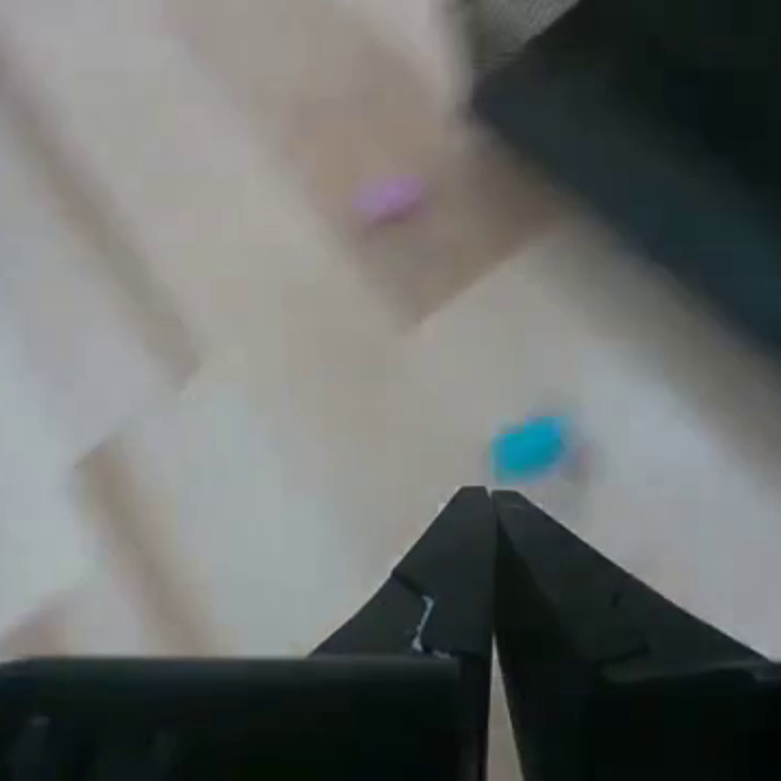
Pretend the robot grabs the pink clip at column 389, row 200 and brings it to the blue clip at column 530, row 447. Does the gripper carry it left or right in the frame?
right

Does the blue clip at column 530, row 447 have a width below 3 cm? Return a boolean.
true

Quick one: in the image, is the blue clip at column 530, row 447 down or up from the pink clip at column 389, row 200?
down

